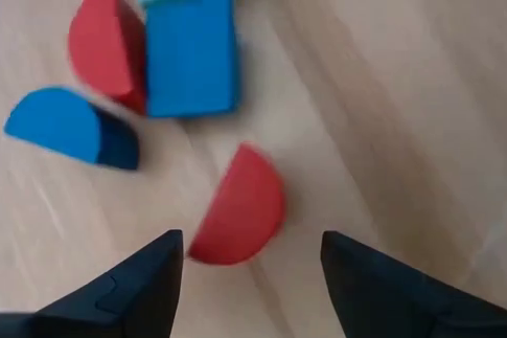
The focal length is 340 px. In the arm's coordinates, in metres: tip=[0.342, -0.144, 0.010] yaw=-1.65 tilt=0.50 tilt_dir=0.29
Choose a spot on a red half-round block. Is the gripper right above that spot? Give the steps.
Red half-round block: pixel (238, 209)
Going straight down, the gripper lands at: (253, 251)
Error right in the picture: about -0.004 m
Error up in the picture: about 0.014 m
Picture right, in the arm's axes = (cos(yaw), sin(yaw)) = (cos(-1.65), sin(-1.65)) = (-0.079, -0.997)
Picture up, in the arm's axes = (-sin(yaw), cos(yaw)) = (0.997, -0.079)
Move = error right * picture right + error up * picture up = -0.004 * (-0.079, -0.997) + 0.014 * (0.997, -0.079) = (0.014, 0.003) m
Goal = tip + move = (0.342, -0.144) + (0.014, 0.003) = (0.356, -0.141) m
Distance to move = sqrt(0.014^2 + 0.003^2) = 0.014 m
Lined up (within 0.02 m)? 0.014 < 0.02, so yes
